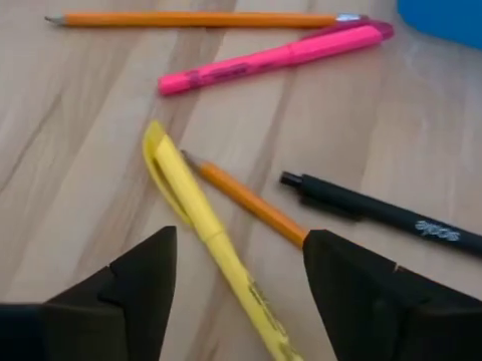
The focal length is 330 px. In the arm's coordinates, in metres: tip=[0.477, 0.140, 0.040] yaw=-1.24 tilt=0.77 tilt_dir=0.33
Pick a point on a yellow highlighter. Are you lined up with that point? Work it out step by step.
Yellow highlighter: at (206, 226)
Where the gripper would land if lowered straight down: (231, 257)
Offset right in the image ≈ -0.011 m
Offset up in the image ≈ 0.013 m
Image right, in the arm's axes = (cos(yaw), sin(yaw)) = (cos(-1.24), sin(-1.24)) = (0.325, -0.946)
Image up, in the arm's axes = (-sin(yaw), cos(yaw)) = (0.946, 0.325)
Move = offset right × image right + offset up × image up = -0.011 × (0.325, -0.946) + 0.013 × (0.946, 0.325) = (0.009, 0.015) m
Target = tip + move = (0.477, 0.140) + (0.009, 0.015) = (0.486, 0.155) m
Distance to move = √(0.009² + 0.015²) = 0.017 m
Lined up (within 0.02 m)? 0.017 < 0.02, so yes
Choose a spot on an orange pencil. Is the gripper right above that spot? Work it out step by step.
Orange pencil: at (251, 205)
Where the gripper would land if lowered straight down: (231, 257)
Offset right in the image ≈ 0.009 m
Offset up in the image ≈ 0.024 m
Image right, in the arm's axes = (cos(yaw), sin(yaw)) = (cos(-1.24), sin(-1.24)) = (0.325, -0.946)
Image up, in the arm's axes = (-sin(yaw), cos(yaw)) = (0.946, 0.325)
Move = offset right × image right + offset up × image up = 0.009 × (0.325, -0.946) + 0.024 × (0.946, 0.325) = (0.026, -0.001) m
Target = tip + move = (0.477, 0.140) + (0.026, -0.001) = (0.503, 0.139) m
Distance to move = √(0.026² + (-0.001)²) = 0.026 m
Lined up (within 0.02 m)? 0.026 ≥ 0.02, so no
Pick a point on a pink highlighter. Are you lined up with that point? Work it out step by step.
Pink highlighter: at (275, 58)
Where the gripper would land if lowered straight down: (231, 257)
Offset right in the image ≈ 0.026 m
Offset up in the image ≈ 0.106 m
Image right, in the arm's axes = (cos(yaw), sin(yaw)) = (cos(-1.24), sin(-1.24)) = (0.325, -0.946)
Image up, in the arm's axes = (-sin(yaw), cos(yaw)) = (0.946, 0.325)
Move = offset right × image right + offset up × image up = 0.026 × (0.325, -0.946) + 0.106 × (0.946, 0.325) = (0.109, 0.010) m
Target = tip + move = (0.477, 0.140) + (0.109, 0.010) = (0.586, 0.150) m
Distance to move = √(0.109² + 0.010²) = 0.109 m
Lined up (within 0.02 m)? 0.109 ≥ 0.02, so no
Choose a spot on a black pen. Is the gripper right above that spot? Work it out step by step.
Black pen: at (397, 223)
Where the gripper would land if lowered straight down: (231, 257)
Offset right in the image ≈ 0.076 m
Offset up in the image ≈ 0.016 m
Image right, in the arm's axes = (cos(yaw), sin(yaw)) = (cos(-1.24), sin(-1.24)) = (0.325, -0.946)
Image up, in the arm's axes = (-sin(yaw), cos(yaw)) = (0.946, 0.325)
Move = offset right × image right + offset up × image up = 0.076 × (0.325, -0.946) + 0.016 × (0.946, 0.325) = (0.040, -0.067) m
Target = tip + move = (0.477, 0.140) + (0.040, -0.067) = (0.517, 0.073) m
Distance to move = √(0.040² + (-0.067)²) = 0.078 m
Lined up (within 0.02 m)? 0.078 ≥ 0.02, so no
